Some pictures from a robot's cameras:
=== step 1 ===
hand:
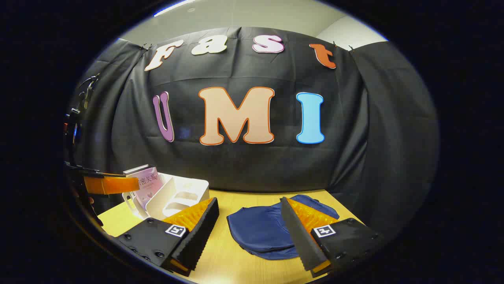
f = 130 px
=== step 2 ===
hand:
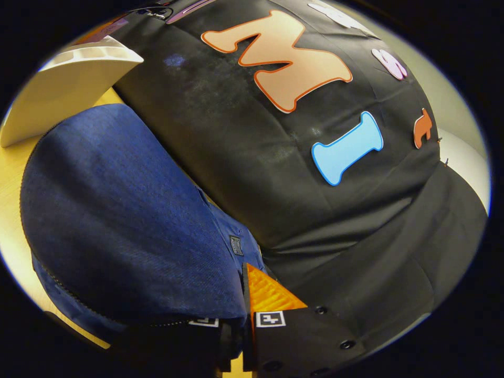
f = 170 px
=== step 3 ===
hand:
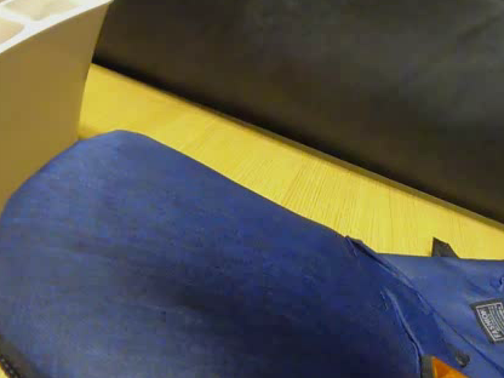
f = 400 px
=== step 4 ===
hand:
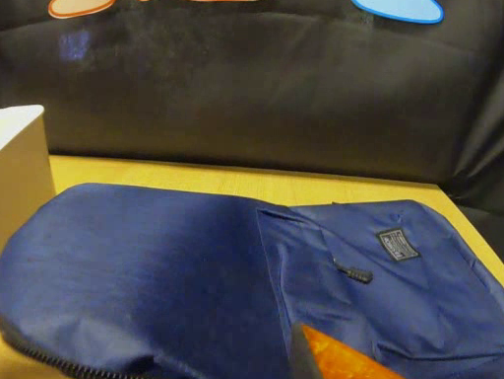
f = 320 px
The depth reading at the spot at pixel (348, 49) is 453 millimetres.
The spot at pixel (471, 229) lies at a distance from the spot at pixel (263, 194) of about 380 millimetres.
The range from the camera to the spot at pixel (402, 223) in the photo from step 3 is 439 millimetres.
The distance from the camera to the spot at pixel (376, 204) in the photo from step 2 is 579 millimetres.
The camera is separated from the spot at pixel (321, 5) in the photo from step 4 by 415 millimetres.
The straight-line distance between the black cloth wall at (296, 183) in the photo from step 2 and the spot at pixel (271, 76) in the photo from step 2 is 355 millimetres.
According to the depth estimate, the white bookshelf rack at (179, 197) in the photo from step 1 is 339 millimetres from the camera.
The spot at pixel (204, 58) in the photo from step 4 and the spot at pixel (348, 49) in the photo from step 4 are 235 millimetres apart.
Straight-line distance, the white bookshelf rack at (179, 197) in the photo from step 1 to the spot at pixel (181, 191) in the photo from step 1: 26 millimetres.
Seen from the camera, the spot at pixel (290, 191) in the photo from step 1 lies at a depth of 678 millimetres.
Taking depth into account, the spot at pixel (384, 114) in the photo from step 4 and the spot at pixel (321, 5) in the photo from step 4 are 237 millimetres apart.
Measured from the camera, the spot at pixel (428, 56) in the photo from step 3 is 403 millimetres away.
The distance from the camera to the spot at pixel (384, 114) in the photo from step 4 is 509 millimetres.
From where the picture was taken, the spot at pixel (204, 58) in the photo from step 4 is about 467 millimetres away.
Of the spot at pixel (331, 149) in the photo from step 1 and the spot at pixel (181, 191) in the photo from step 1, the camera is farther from the spot at pixel (331, 149) in the photo from step 1.
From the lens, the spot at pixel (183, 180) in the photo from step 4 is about 526 millimetres away.
